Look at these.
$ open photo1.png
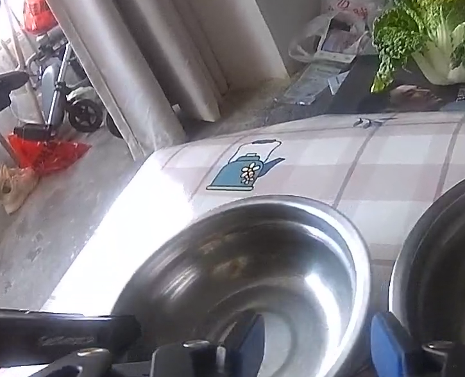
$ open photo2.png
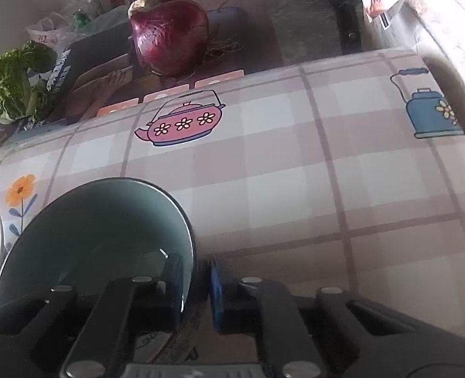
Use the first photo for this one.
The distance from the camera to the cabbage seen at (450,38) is 43 cm.
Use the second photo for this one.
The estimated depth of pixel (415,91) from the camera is 25 cm.
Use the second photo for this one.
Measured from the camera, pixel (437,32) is 25 cm away.
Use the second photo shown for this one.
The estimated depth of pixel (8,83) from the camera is 41 cm.
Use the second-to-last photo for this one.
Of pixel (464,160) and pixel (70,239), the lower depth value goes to pixel (464,160).
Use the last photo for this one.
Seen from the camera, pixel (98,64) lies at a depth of 51 cm.
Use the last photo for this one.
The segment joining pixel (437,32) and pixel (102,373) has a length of 32 cm.
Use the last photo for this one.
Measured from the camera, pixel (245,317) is 9 cm away.
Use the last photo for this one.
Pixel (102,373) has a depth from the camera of 5 cm.
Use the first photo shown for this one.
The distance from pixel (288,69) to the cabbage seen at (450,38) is 128 cm.
